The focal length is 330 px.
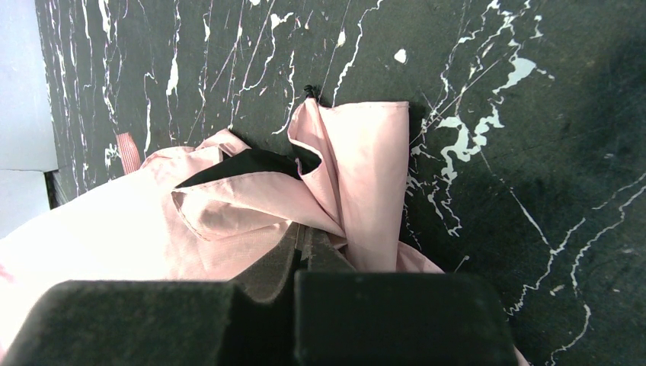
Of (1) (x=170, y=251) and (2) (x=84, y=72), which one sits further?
(2) (x=84, y=72)

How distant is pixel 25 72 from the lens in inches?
19.54

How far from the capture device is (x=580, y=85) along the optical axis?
8.1cm

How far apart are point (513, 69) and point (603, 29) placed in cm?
2.0

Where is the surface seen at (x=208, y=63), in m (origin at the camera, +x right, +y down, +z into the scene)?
(-0.066, -0.070, 0.188)

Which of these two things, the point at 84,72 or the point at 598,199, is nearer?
the point at 598,199

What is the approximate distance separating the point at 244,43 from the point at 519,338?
0.167 meters

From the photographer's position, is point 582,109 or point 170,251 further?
point 170,251

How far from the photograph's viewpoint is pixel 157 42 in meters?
0.224

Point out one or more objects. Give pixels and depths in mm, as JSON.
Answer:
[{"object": "table", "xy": [533, 152], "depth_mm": 91}]

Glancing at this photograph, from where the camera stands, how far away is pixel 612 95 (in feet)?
0.254

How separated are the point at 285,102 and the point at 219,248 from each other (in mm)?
74

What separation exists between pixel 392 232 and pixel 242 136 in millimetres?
103

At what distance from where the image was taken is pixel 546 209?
0.299ft

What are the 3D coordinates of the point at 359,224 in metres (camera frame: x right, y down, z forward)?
(0.013, 0.014, 0.120)

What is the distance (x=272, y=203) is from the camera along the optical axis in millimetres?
135

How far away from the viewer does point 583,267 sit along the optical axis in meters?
0.088

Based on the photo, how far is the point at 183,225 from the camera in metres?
0.157
